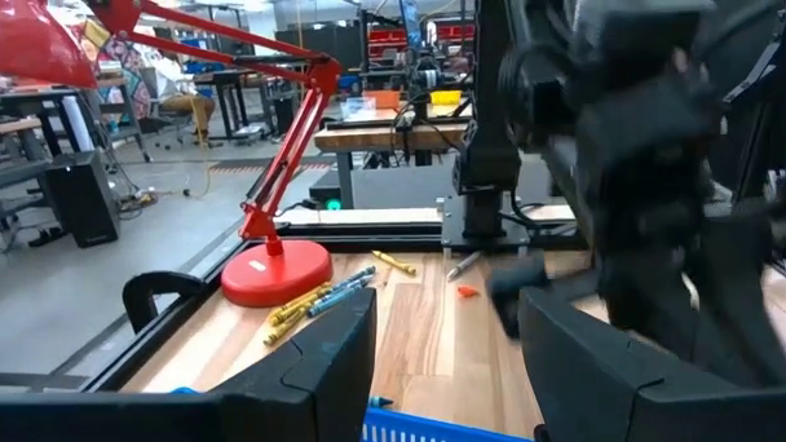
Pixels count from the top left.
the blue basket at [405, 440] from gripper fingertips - 21.2 centimeters.
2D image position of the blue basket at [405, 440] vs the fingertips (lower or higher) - Lower.
